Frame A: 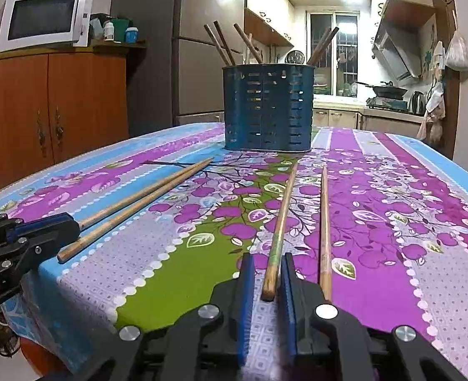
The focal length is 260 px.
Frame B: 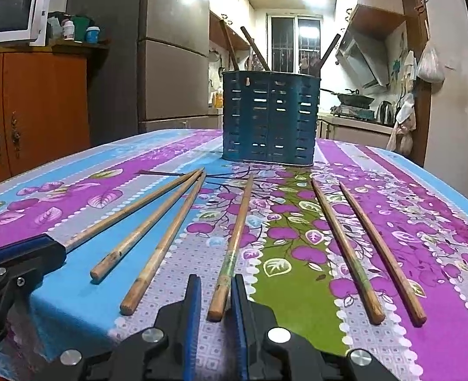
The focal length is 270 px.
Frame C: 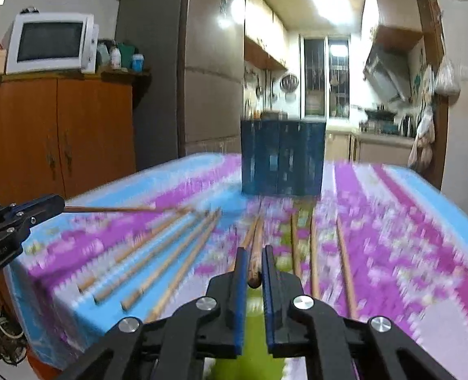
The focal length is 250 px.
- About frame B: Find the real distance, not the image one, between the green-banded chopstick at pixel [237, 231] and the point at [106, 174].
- Measured point to point, the green-banded chopstick at pixel [237, 231] and the point at [106, 174] are 9.3 inches apart.
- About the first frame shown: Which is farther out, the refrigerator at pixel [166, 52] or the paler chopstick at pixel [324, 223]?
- Of the refrigerator at pixel [166, 52] and the paler chopstick at pixel [324, 223], the one sitting further away is the refrigerator.
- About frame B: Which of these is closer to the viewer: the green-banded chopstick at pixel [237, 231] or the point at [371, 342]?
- Between the green-banded chopstick at pixel [237, 231] and the point at [371, 342], the one closer to the camera is the point at [371, 342].
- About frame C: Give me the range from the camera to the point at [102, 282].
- The distance between the lens and the point at [102, 282] is 8.2 inches.
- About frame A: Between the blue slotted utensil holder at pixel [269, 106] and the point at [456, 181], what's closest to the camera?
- In the depth comparison of the blue slotted utensil holder at pixel [269, 106] and the point at [456, 181], the closer one is the point at [456, 181].
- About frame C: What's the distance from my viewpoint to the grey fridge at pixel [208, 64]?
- The depth of the grey fridge at pixel [208, 64] is 44.7 inches.
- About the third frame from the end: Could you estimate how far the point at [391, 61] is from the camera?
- The point at [391, 61] appears at a camera distance of 83.5 inches.
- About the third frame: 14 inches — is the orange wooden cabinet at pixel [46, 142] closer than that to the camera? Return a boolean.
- false
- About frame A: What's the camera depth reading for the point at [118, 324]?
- Seen from the camera, the point at [118, 324] lies at a depth of 3.9 inches.
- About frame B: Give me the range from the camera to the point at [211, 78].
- The camera sees the point at [211, 78] at a depth of 118.1 inches.
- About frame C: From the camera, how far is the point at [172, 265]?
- The camera sees the point at [172, 265] at a depth of 9.5 inches.
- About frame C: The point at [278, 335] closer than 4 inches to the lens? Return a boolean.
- true
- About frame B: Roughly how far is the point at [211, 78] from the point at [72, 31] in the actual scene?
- From the point at [211, 78] to the point at [72, 31] it is 93.5 inches.
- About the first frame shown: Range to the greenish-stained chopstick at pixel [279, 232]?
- Judging by eye, the greenish-stained chopstick at pixel [279, 232] is 6.4 inches from the camera.
